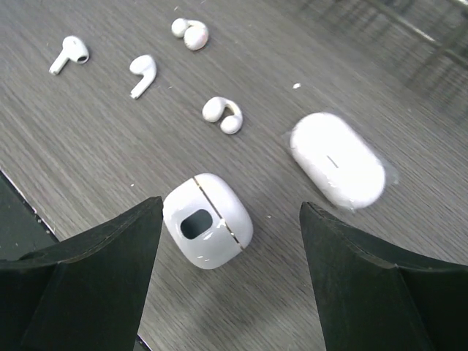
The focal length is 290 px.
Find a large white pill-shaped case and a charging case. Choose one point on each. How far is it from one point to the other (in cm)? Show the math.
Large white pill-shaped case: pixel (335, 157), depth ≈ 16.9 cm
Charging case: pixel (207, 219), depth ≈ 16.1 cm
Offset in the image plane ≈ 8.3 cm
Depth offset = 16.9 - 16.1 = 0.8 cm
Distance = √(offset in the image plane² + depth offset²) = √(8.3² + 0.8²) = 8.3 cm
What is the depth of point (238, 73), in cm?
20.9
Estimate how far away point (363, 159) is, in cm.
16.9
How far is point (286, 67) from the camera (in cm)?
20.9
